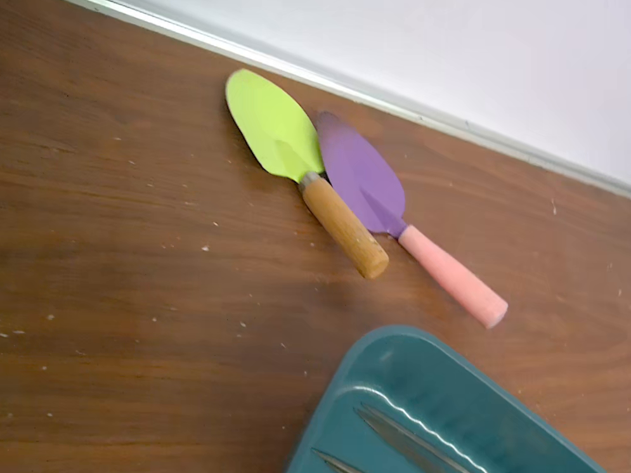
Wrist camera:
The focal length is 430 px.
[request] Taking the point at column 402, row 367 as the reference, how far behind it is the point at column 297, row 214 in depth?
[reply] Approx. 7.8 centimetres
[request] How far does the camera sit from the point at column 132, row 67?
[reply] Approx. 34.3 centimetres
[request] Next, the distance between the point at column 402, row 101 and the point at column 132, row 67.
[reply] Approx. 25.0 centimetres
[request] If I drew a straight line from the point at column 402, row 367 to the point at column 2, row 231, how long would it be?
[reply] Approx. 23.1 centimetres
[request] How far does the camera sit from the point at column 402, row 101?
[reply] Approx. 46.4 centimetres
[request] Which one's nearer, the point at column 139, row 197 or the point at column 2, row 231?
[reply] The point at column 2, row 231
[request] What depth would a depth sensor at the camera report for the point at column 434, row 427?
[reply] Approx. 27.4 centimetres
